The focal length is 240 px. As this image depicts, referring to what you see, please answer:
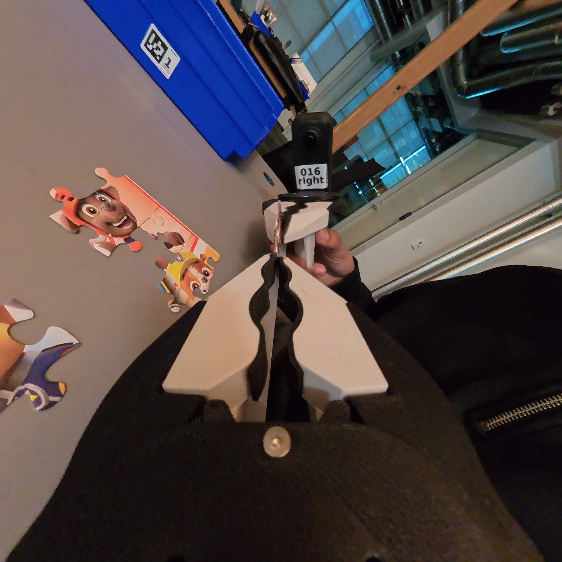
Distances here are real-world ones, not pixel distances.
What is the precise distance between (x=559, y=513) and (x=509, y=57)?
3.91 m

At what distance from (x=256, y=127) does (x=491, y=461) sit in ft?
1.36

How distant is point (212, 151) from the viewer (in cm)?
34.6

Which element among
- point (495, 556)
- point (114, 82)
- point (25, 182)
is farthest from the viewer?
point (114, 82)

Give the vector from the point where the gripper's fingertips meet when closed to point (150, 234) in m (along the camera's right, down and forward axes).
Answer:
(-0.099, -0.021, 0.026)

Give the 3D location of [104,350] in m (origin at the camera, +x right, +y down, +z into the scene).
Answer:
(-0.089, 0.035, 0.119)

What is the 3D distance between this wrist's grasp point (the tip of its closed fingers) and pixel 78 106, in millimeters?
204

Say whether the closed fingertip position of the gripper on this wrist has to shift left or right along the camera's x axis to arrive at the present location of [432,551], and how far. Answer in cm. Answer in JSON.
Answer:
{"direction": "right", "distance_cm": 2.4}

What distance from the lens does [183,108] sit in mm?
323

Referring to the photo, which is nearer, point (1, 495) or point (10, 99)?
point (1, 495)

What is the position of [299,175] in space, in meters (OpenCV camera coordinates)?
(0.024, -0.132, 0.294)

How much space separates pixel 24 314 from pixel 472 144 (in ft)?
14.66

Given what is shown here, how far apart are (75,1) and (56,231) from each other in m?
0.32

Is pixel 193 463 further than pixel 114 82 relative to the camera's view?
No

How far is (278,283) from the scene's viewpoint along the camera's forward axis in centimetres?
30.3

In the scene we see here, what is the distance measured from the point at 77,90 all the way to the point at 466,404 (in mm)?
401

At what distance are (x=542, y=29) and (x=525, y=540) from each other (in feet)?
10.72

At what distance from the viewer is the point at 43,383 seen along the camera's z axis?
0.10 m

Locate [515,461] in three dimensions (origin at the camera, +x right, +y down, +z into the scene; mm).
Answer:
(154, 118, 155)

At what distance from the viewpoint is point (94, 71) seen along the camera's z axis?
0.22 meters

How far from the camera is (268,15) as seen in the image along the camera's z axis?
181.9 cm

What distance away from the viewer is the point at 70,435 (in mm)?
96

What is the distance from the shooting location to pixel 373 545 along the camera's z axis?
0.04 meters

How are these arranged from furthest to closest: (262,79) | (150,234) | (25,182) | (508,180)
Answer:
(508,180) > (262,79) > (150,234) > (25,182)

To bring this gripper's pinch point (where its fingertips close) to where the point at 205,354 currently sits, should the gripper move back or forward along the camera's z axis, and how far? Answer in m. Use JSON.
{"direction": "back", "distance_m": 0.079}

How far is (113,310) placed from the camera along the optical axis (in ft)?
0.43

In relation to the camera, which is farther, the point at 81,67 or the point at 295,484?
the point at 81,67
